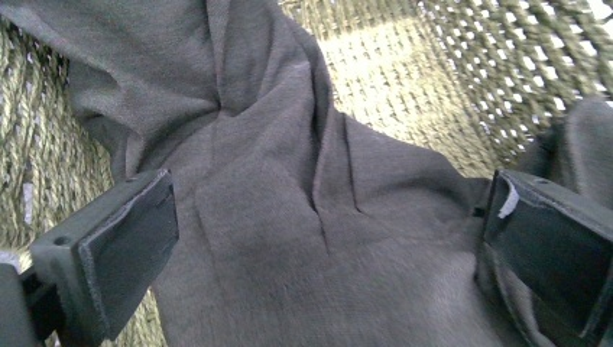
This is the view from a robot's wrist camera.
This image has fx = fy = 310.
By how much does the camera's distance to the basket wall at (434, 80) exceed its distance to point (230, 45)? about 66mm
I'm trying to tell which is farther from the camera, point (499, 97) or point (545, 253). point (499, 97)
How far does the camera sit from point (272, 41)? about 174mm
Which is closer to where the photo was taken from, point (389, 68) or point (373, 136)? point (373, 136)
Find the real distance, not the image one, between the basket wall at (434, 80) and point (389, 68). about 34mm
What's the range from the camera to point (382, 171)? about 171mm
How distant is point (382, 171) from point (230, 45)? about 105mm
